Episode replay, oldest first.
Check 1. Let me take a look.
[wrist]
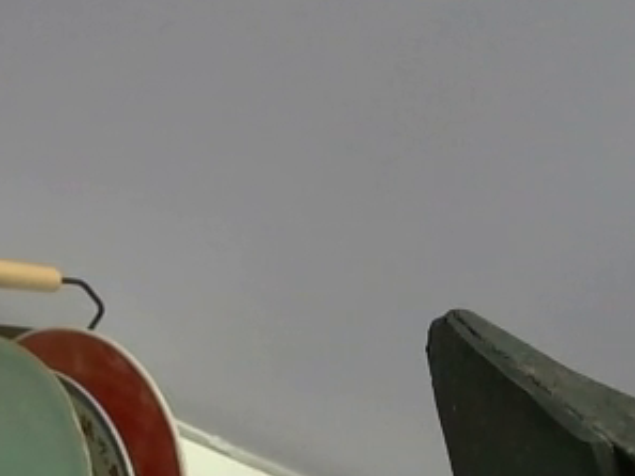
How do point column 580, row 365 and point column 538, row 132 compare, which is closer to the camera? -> Point column 538, row 132 sits closer.
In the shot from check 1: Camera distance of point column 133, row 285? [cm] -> Around 82.1 cm.
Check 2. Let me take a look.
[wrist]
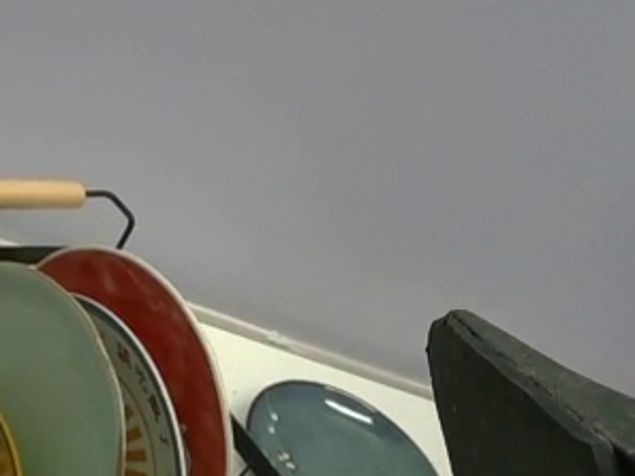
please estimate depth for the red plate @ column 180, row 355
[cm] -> That's 44.4 cm.
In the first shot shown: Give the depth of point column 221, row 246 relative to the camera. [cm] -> Close to 82.3 cm.
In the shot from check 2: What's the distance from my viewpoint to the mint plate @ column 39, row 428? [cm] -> It's roughly 43.7 cm from the lens.
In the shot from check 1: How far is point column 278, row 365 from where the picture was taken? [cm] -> Its depth is about 90.0 cm.
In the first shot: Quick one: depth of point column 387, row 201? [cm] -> The camera is 83.8 cm from point column 387, row 201.
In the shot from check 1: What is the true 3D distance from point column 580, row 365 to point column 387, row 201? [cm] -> My estimate is 32.5 cm.
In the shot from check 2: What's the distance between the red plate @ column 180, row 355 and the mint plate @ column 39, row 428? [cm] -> Straight line: 8.6 cm.
